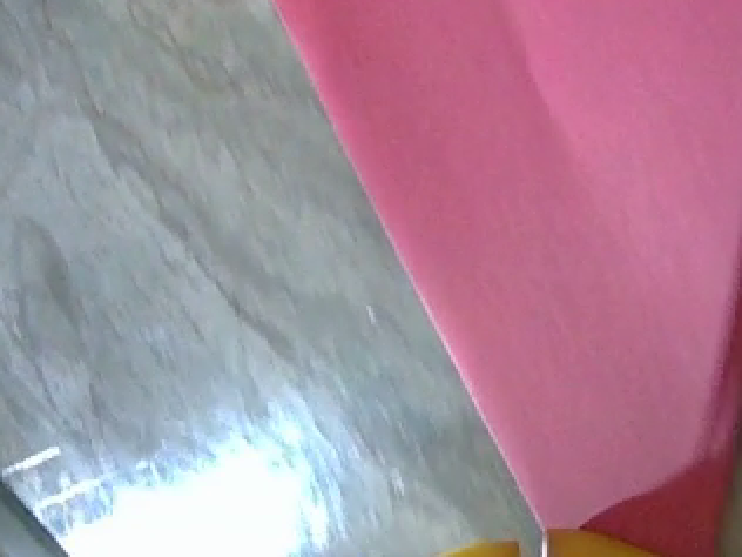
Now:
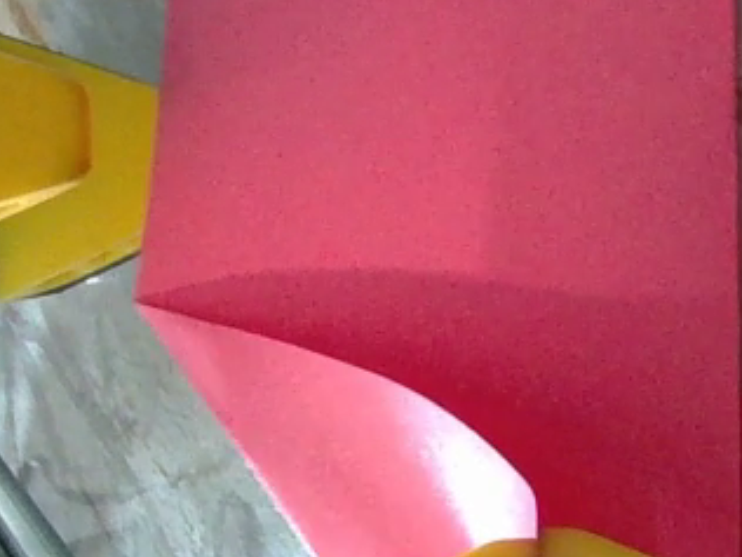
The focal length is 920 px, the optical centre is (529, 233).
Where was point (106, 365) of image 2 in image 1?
out of view
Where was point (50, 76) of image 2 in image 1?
out of view
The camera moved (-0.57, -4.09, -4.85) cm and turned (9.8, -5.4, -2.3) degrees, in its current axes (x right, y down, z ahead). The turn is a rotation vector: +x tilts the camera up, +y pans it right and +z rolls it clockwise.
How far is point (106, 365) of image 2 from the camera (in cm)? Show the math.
Match in image 1: out of view, so can't triangulate
Depth by eye ≈ 29.3 cm
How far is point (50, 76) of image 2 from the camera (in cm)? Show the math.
Match in image 1: out of view, so can't triangulate
Depth by eye ≈ 12.7 cm
